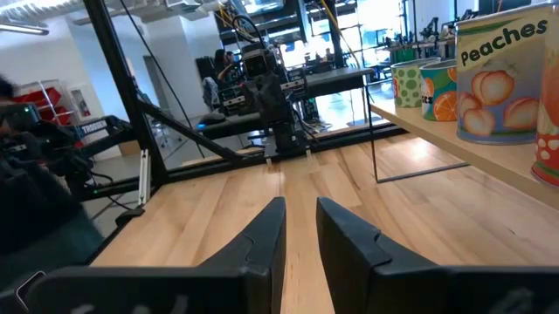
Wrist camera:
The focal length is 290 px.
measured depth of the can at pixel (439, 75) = 0.298 metres.
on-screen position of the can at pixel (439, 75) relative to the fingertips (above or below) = Above.
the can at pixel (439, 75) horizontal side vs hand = Right.
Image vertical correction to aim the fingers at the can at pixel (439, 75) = Up.
